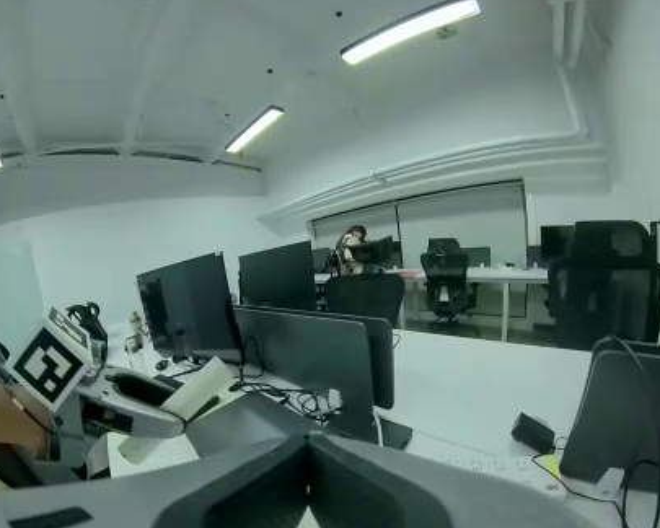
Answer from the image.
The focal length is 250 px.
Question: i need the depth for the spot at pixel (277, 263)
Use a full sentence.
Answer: The z-distance from the camera to the spot at pixel (277, 263) is 1.02 m.

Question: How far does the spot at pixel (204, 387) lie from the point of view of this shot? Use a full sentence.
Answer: From the viewpoint of this photo, the spot at pixel (204, 387) is 0.24 m away.

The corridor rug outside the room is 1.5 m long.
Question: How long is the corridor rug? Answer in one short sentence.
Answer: The corridor rug is 1.5 m long.

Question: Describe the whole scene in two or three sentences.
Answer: This is a wide-angle view of an office with white walls, long ceiling lights and white desks. Dark monitors, cables and black office chairs fill the room, and a person can be seen near the windows at the back. On the left is a device with a black-and-white square marker on it.

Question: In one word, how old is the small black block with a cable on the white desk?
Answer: Unknown

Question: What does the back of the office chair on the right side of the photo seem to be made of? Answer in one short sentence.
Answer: It seems to be made of dark mesh and plastic.

